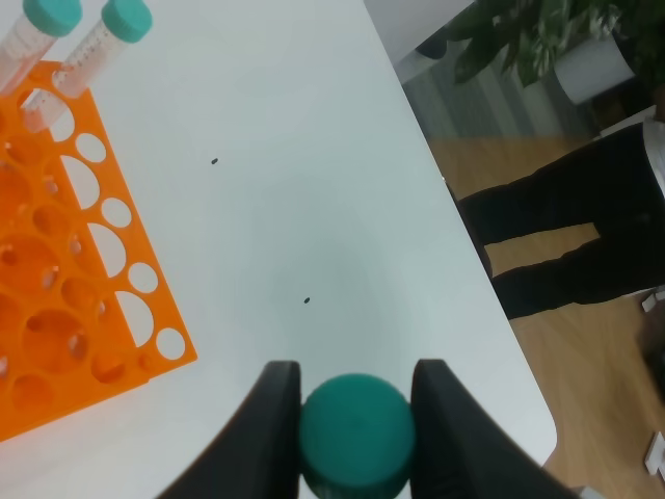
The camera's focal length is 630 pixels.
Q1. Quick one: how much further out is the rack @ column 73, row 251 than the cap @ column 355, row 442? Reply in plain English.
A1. By about 20.3 cm.

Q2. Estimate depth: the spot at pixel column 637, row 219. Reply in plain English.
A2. 141.7 cm from the camera.

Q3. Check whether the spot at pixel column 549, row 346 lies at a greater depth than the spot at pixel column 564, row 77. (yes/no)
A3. No.

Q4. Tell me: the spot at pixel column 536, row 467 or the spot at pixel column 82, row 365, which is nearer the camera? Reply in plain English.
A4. The spot at pixel column 536, row 467 is in front.

